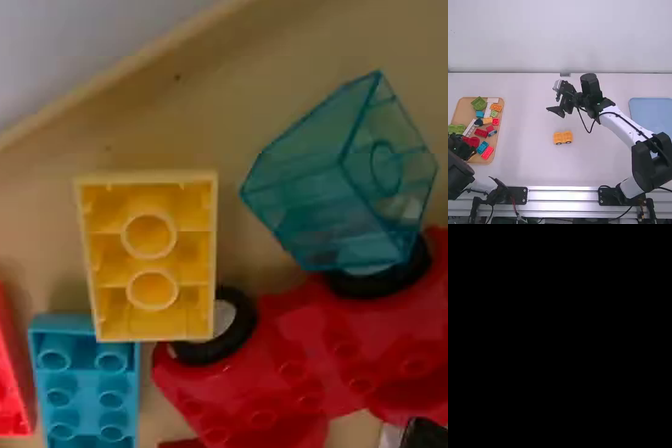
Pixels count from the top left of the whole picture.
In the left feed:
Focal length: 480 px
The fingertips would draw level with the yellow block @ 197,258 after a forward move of 0.043 metres.
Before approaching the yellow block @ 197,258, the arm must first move 0.008 metres right and 0.022 metres up.
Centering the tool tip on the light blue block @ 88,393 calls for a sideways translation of 0.025 metres left.
